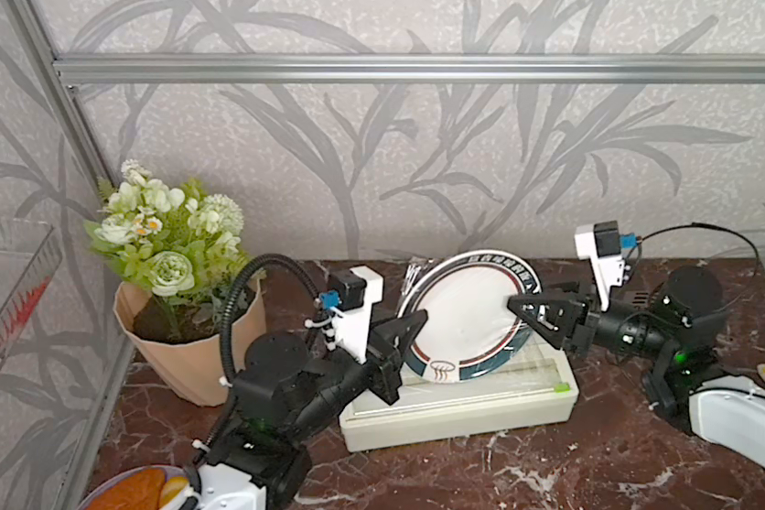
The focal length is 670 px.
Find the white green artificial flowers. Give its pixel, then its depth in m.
(171, 241), 0.869 m
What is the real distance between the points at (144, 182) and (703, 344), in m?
0.71
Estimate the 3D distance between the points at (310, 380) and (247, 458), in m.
0.09
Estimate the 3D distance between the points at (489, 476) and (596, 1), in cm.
67.6
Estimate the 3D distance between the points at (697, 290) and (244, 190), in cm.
78.2
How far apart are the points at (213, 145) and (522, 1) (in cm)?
52.6
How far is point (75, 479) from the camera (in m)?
1.01
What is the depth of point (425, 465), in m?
0.97
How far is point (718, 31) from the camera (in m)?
0.95
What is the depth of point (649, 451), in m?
0.99
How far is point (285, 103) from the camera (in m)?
1.03
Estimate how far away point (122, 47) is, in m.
0.95
